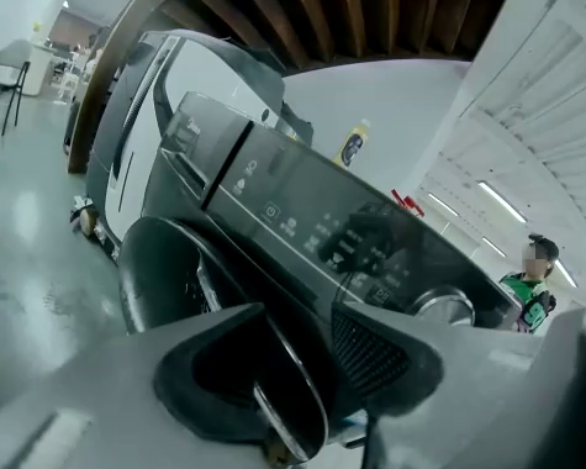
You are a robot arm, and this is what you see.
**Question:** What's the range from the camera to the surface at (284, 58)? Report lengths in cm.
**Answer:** 121.0 cm

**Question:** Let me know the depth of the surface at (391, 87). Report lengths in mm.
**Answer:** 1064 mm

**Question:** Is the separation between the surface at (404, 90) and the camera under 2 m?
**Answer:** yes

